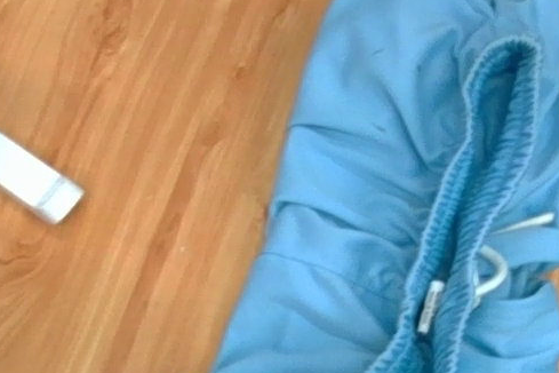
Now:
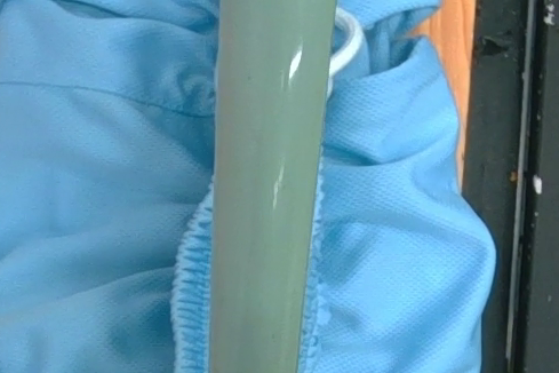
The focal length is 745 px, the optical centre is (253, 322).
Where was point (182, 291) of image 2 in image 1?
out of view
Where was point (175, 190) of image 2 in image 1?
[363, 342]
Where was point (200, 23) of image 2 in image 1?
[402, 241]
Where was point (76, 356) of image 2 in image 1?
out of view
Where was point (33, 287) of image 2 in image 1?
out of view
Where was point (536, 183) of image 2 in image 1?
out of view
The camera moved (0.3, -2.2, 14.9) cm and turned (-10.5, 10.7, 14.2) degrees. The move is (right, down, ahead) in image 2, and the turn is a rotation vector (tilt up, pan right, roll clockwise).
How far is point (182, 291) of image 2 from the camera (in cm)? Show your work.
Match in image 1: out of view, so can't triangulate
Estimated depth ≈ 24.5 cm
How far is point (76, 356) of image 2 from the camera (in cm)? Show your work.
Match in image 1: out of view, so can't triangulate
Estimated depth ≈ 26.7 cm
